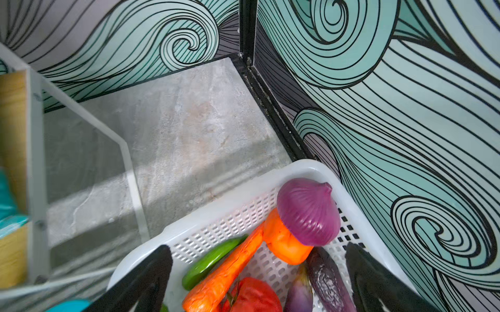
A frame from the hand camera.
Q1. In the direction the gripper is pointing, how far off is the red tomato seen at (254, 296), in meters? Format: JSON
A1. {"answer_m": 0.045}

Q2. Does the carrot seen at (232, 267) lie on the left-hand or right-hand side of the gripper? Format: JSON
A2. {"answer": "left"}

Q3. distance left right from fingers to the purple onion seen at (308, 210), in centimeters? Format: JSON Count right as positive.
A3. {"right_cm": 5.5}

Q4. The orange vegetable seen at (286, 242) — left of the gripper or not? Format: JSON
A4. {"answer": false}

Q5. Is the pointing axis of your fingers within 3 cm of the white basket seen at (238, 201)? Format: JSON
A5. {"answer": false}

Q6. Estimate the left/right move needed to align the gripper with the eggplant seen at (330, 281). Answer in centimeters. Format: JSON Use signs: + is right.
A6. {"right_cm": 9.4}

